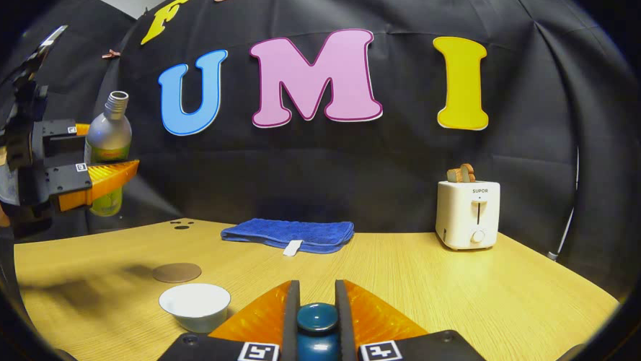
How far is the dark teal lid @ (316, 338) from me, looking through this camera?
Its depth is about 86 millimetres.
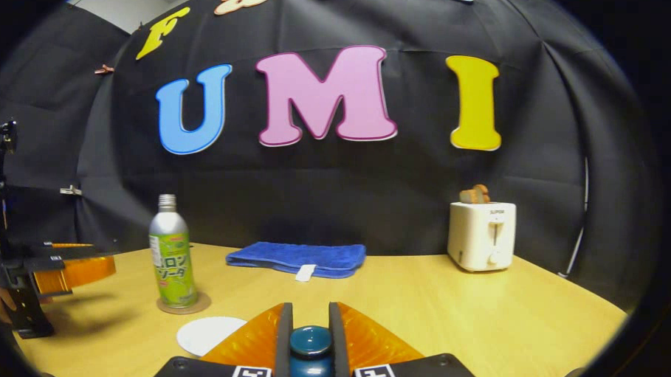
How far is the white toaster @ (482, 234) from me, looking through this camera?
Its depth is about 430 millimetres.
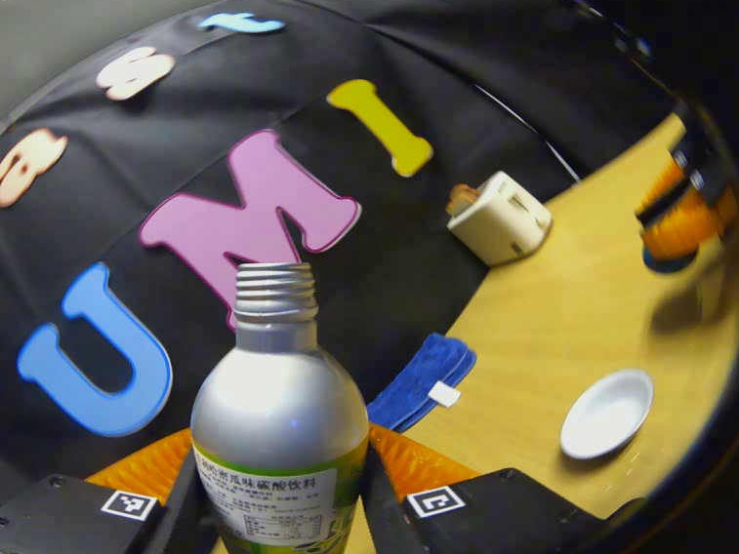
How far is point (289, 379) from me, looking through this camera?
Its depth is about 85 millimetres.
